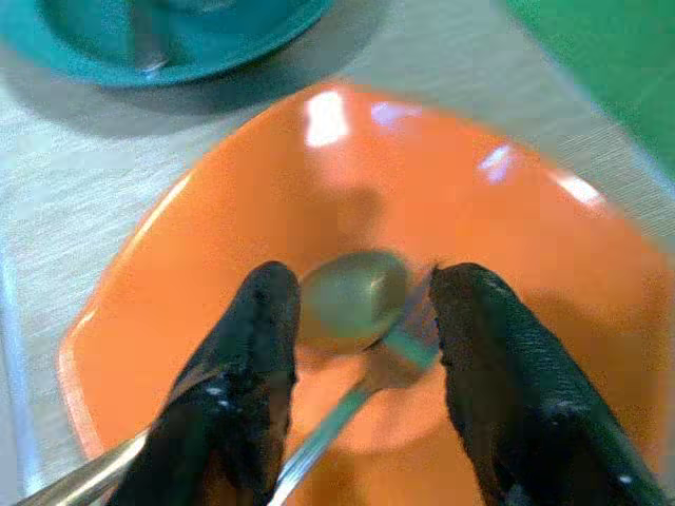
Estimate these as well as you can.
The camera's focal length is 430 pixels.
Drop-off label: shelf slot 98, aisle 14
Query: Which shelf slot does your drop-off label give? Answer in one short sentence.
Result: The label gives shelf slot 98.
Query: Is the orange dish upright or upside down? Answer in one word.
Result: Upright
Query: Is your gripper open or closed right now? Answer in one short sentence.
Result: My gripper is open, with a gap between its two fingers.
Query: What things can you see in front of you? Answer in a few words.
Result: Orange dish, spoon, fork, teal dish, green object
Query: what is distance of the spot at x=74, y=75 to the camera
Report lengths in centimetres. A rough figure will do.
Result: 24
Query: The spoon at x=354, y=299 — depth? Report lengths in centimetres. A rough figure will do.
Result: 18
